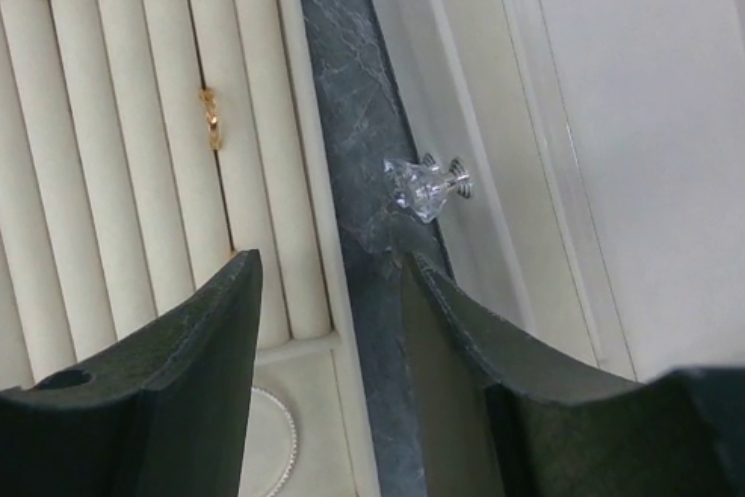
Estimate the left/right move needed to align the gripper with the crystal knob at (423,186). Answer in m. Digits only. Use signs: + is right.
0.029
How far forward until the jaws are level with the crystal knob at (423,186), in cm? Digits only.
3.9
